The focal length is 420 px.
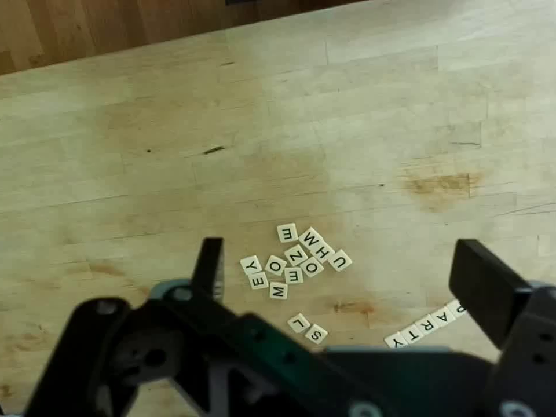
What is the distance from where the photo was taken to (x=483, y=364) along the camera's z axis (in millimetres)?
94

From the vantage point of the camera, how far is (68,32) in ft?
3.794

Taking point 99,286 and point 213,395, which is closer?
point 213,395

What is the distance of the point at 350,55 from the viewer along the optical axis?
37.4 centimetres

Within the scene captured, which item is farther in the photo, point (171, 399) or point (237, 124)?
point (171, 399)

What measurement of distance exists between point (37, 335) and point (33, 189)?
0.200 m

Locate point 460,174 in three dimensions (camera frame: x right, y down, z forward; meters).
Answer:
(0.167, -0.031, 0.401)

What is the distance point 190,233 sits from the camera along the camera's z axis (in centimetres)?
44.9

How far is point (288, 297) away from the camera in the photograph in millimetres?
464

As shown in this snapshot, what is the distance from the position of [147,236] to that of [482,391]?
420 mm

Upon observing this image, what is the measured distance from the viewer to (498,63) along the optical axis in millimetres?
366

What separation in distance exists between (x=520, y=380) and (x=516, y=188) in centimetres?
37.0

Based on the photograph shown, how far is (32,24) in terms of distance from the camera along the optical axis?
3.804 feet

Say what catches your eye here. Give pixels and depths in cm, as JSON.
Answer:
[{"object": "bench", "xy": [55, 243], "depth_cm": 47.1}]

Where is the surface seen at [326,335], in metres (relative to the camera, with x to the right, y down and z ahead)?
(0.053, 0.142, 0.476)

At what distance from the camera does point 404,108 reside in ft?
1.265

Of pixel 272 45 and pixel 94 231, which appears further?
pixel 94 231

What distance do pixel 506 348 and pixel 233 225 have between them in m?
0.363
